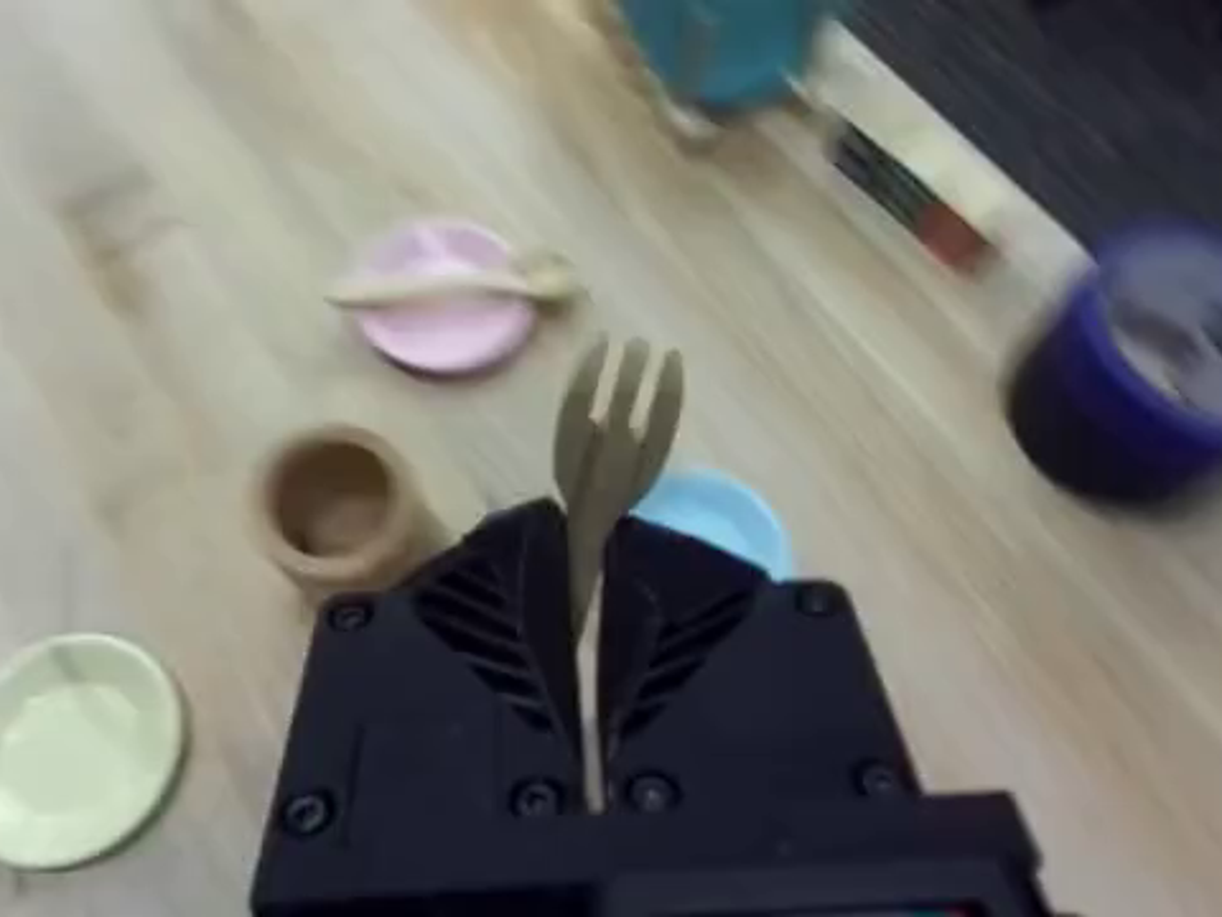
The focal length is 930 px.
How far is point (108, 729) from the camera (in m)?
0.340
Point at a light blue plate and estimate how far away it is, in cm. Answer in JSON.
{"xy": [701, 505], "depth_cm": 38.6}
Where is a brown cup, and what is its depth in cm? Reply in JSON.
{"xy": [344, 518], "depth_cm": 35.7}
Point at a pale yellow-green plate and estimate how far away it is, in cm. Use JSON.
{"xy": [67, 729], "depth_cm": 34.0}
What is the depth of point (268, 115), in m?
0.470
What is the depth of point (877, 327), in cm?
43.4
